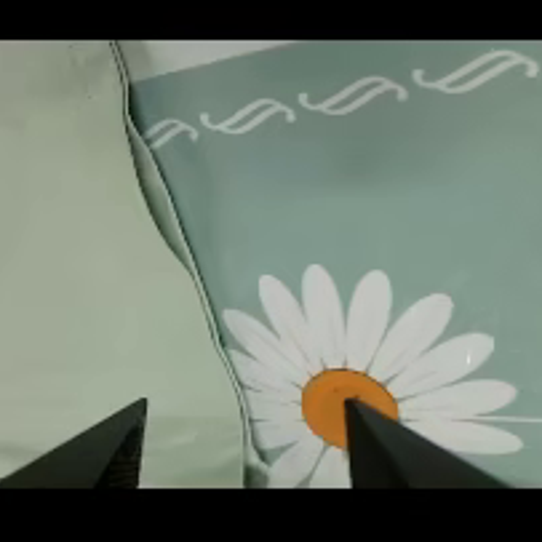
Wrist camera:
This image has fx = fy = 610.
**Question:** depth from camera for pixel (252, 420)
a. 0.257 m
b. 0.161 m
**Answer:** a. 0.257 m

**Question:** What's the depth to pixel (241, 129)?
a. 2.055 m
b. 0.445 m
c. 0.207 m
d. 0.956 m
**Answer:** c. 0.207 m

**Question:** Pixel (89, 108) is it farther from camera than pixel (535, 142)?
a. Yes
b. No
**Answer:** a. Yes

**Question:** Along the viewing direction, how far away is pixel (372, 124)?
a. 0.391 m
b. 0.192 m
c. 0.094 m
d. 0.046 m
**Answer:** b. 0.192 m

